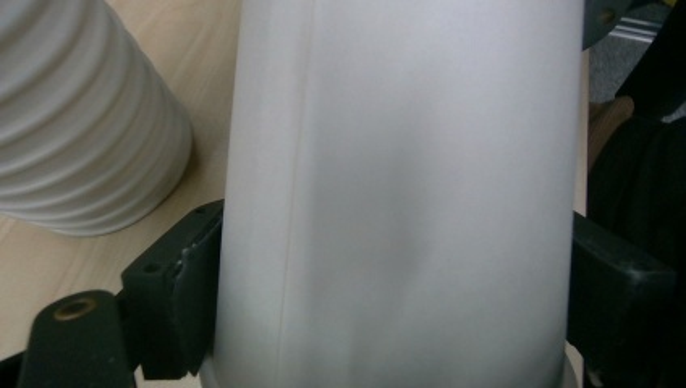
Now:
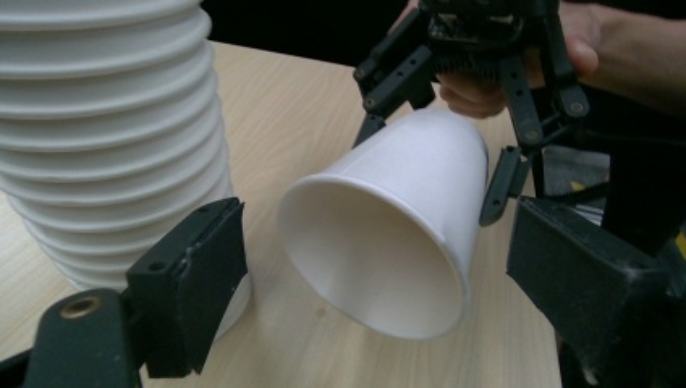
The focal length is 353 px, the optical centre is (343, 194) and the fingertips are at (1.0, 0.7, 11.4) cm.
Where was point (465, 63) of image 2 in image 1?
out of view
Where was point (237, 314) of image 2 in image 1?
[177, 175]
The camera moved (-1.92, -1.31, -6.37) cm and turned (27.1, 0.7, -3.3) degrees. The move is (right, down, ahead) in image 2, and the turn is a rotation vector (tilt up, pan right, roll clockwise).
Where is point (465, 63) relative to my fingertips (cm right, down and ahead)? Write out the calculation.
Match in image 1: out of view, so can't triangulate
Depth by eye ≈ 19.5 cm
Right of the camera = (x - centre x) * depth / focal length = (465 - 343) * 19.5 / 353 = 6.7 cm
Down from the camera = (y - centre y) * depth / focal length = (63 - 194) * 19.5 / 353 = -7.2 cm
Offset = (right, down, depth) - fingertips = (6.7, -7.2, 19.5) - (1.0, 0.7, 11.4) = (5.7, -7.9, 8.1) cm
Between the fingers? no
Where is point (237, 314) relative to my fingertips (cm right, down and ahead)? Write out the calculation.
Match in image 1: (177, 175)
Lens distortion: small
With the camera's turn undone = (177, 175) rotated by (-27.1, -0.7, 3.3) degrees = (153, 340)
Parallax in x = 153 - 237 = -84 px
Pixels from centre = 153 - 343 = -190 px
Depth = (focal length * move right - pixels from centre * move ahead) / parallax = (353 * (-1.92) - (-190) * (-6.37)) / (-84) = (-677.76 - 1210.3) / (-84) = -1888.06 / (-84) = 22.5 cm
Right of the camera = (x - centre x) * depth / focal length = (237 - 343) * 22.5 / 353 = -6.8 cm
Down from the camera = (y - centre y) * depth / focal length = (314 - 194) * 22.5 / 353 = 7.6 cm
Offset = (right, down, depth) - fingertips = (-6.8, 7.6, 22.5) - (1.0, 0.7, 11.4) = (-7.8, 6.9, 11.1) cm
Between the fingers? no
